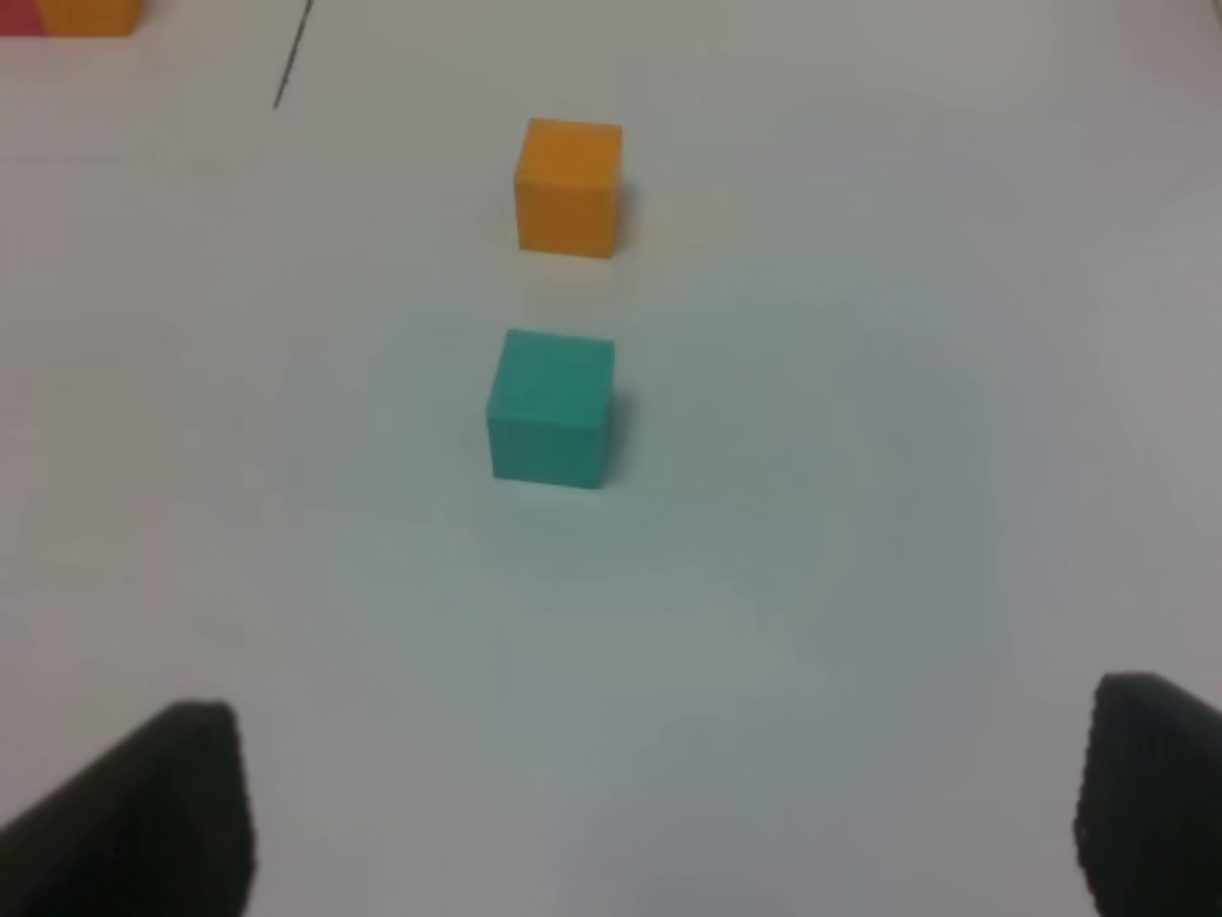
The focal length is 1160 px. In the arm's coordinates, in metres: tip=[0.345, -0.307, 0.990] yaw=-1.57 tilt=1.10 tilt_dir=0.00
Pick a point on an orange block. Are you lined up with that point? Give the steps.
Orange block: pixel (569, 186)
Going straight down, the gripper lands: below the picture
Error right in the picture ≈ -0.008 m
Error up in the picture ≈ 0.341 m
Picture right, in the arm's axes = (cos(yaw), sin(yaw)) = (cos(-1.57), sin(-1.57)) = (0.001, -1.000)
Picture up, in the arm's axes = (-sin(yaw), cos(yaw)) = (1.000, 0.001)
Move = error right · picture right + error up · picture up = -0.008 · (0.001, -1.000) + 0.341 · (1.000, 0.001) = (0.341, 0.008) m
Target = tip + move = (0.345, -0.307) + (0.341, 0.008) = (0.686, -0.299) m
Distance to move = √(0.341² + 0.008²) = 0.341 m
Lined up (within 0.02 m)? 0.341 ≥ 0.02, so no
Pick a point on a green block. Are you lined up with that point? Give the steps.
Green block: pixel (550, 405)
Going straight down, the gripper lands: below the picture
Error right in the picture ≈ -0.014 m
Error up in the picture ≈ 0.220 m
Picture right, in the arm's axes = (cos(yaw), sin(yaw)) = (cos(-1.57), sin(-1.57)) = (0.001, -1.000)
Picture up, in the arm's axes = (-sin(yaw), cos(yaw)) = (1.000, 0.001)
Move = error right · picture right + error up · picture up = -0.014 · (0.001, -1.000) + 0.220 · (1.000, 0.001) = (0.220, 0.014) m
Target = tip + move = (0.345, -0.307) + (0.220, 0.014) = (0.565, -0.293) m
Distance to move = √(0.220² + 0.014²) = 0.220 m
Lined up (within 0.02 m)? 0.220 ≥ 0.02, so no
